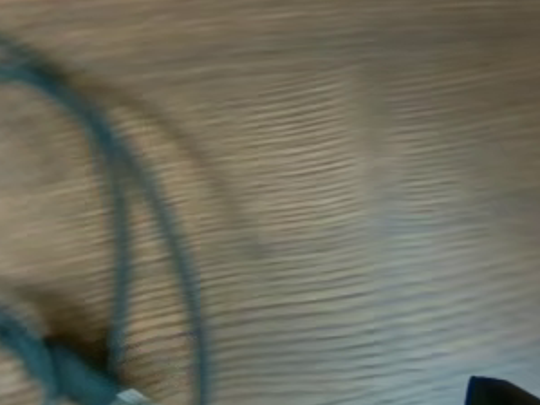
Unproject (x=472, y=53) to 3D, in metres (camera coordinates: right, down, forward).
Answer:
(0.066, -0.049, 0.202)

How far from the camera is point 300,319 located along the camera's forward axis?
0.606 feet

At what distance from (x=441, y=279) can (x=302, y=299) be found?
0.05 m

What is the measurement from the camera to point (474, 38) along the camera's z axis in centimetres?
20.3

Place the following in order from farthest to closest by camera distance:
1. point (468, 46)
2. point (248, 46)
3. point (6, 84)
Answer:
1. point (468, 46)
2. point (248, 46)
3. point (6, 84)

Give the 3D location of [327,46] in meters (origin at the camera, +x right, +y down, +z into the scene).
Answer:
(0.017, -0.049, 0.187)

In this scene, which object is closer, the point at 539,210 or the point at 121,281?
the point at 121,281

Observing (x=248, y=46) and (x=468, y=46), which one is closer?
(x=248, y=46)

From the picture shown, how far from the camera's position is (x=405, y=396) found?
196 millimetres

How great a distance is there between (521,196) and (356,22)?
8.1 cm

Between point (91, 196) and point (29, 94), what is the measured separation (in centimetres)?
3.4

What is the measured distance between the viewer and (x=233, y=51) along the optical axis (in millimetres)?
177

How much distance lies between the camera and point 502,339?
207 millimetres

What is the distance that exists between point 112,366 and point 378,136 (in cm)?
10.8

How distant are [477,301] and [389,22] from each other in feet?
0.31

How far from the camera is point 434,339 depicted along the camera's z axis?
0.20 metres

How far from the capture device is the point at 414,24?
0.20 metres

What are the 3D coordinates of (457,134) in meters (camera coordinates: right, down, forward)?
(0.061, -0.022, 0.201)

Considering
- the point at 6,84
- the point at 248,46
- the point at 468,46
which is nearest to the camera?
the point at 6,84

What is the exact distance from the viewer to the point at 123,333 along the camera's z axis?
0.17 metres

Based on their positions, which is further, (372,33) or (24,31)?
(372,33)

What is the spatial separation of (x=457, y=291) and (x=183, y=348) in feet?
0.30

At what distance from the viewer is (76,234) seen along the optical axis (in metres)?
0.16
